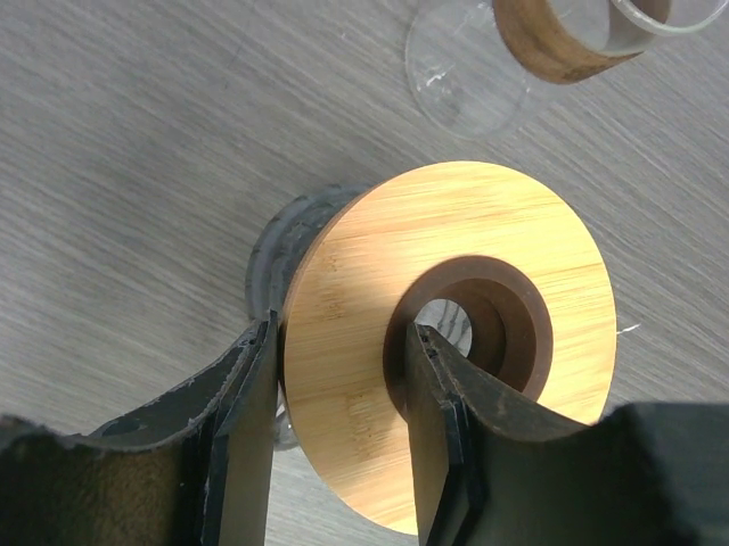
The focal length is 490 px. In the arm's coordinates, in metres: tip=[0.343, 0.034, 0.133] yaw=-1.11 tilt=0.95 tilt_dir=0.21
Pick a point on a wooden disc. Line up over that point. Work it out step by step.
Wooden disc: pixel (460, 209)
Going straight down, the gripper lands at: (344, 334)
Error right in the image ≈ 0.035 m
Error up in the image ≈ 0.039 m
Image right, in the arm's axes = (cos(yaw), sin(yaw)) = (cos(-1.11), sin(-1.11)) = (0.445, -0.896)
Image up, in the arm's axes = (-sin(yaw), cos(yaw)) = (0.896, 0.445)
Move = error right * image right + error up * image up = 0.035 * (0.445, -0.896) + 0.039 * (0.896, 0.445) = (0.051, -0.014) m
Target = tip + move = (0.343, 0.034) + (0.051, -0.014) = (0.394, 0.020) m
Distance to move = sqrt(0.051^2 + (-0.014)^2) = 0.053 m
Already lined up (within 0.02 m)? 0.053 >= 0.02, so no
